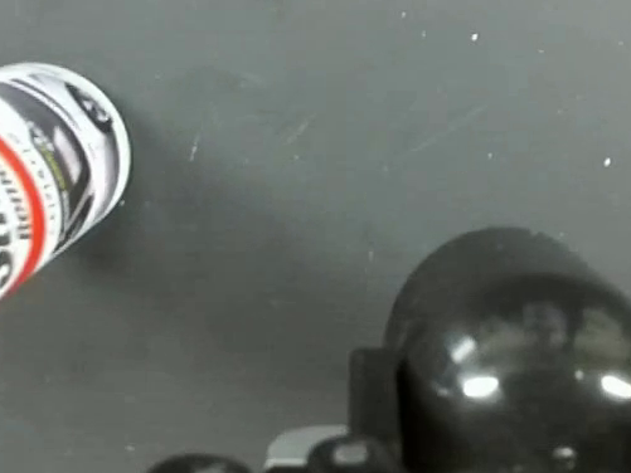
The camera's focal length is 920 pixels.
Could you estimate how far the surface at (x=629, y=398) is from the camera in centimetres? Number only.
14.7
The lid at pixel (x=530, y=352) and the surface at (x=83, y=437): which is further from the camera?
surface at (x=83, y=437)
Which is nearer in depth, the surface at (x=358, y=166) or the surface at (x=481, y=372)?
surface at (x=481, y=372)
Taking depth into account, what's the distance between the surface at (x=513, y=14) and the lid at pixel (x=530, y=352) in centimetres? Number only.
15.5
From this vantage point, how far off is the surface at (x=100, y=28) in centimetres? Number only.
28.6
Find the distance between the surface at (x=513, y=14) and the camera. (Unit: centimetres) Number only.
27.6
